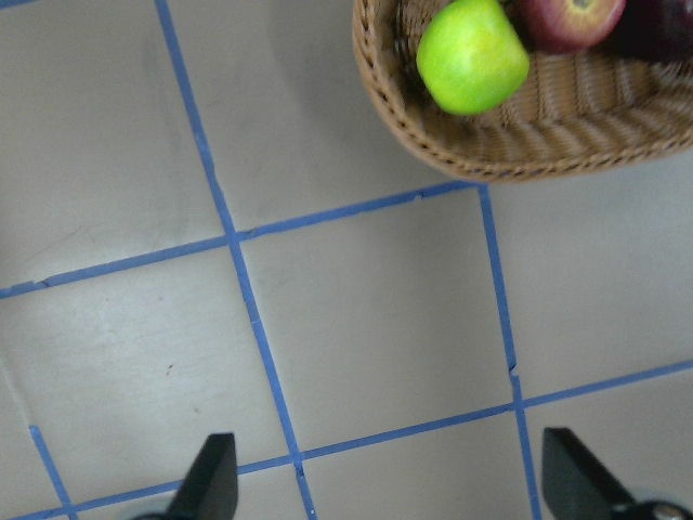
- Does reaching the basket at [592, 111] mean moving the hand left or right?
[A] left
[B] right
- B
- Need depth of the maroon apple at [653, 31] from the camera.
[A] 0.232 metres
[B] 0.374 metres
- B
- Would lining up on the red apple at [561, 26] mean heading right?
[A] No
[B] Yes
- B
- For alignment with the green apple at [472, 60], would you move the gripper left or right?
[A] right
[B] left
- A
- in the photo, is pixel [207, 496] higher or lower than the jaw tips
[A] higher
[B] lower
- B
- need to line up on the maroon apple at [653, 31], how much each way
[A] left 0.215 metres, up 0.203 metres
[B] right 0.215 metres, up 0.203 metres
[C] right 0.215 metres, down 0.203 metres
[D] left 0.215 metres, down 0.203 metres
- B
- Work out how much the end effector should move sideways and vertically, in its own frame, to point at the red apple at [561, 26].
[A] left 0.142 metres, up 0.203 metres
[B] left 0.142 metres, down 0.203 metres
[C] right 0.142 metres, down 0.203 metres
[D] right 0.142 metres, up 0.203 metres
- D
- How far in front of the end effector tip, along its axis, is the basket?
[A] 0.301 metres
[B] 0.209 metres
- A
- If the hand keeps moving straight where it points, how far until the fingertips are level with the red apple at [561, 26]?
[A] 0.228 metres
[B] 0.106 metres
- A
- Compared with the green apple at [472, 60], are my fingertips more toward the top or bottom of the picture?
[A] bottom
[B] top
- A
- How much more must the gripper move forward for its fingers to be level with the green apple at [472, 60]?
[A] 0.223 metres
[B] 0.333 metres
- A
